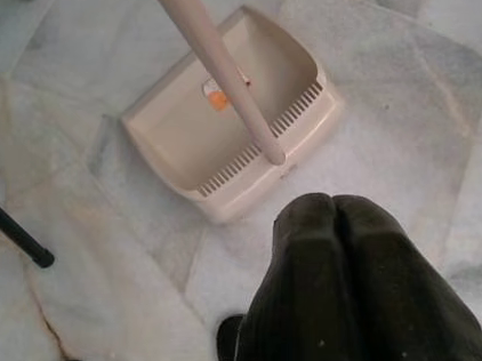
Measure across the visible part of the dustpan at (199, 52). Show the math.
True span: about 24.3 cm
Endpoints: (127, 130), (241, 8)
Span in pixels = sqrt((241 - 127)^2 + (130 - 8)^2) = 167 px
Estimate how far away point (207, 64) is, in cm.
26.8
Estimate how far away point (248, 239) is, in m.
0.640
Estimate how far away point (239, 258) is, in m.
0.638
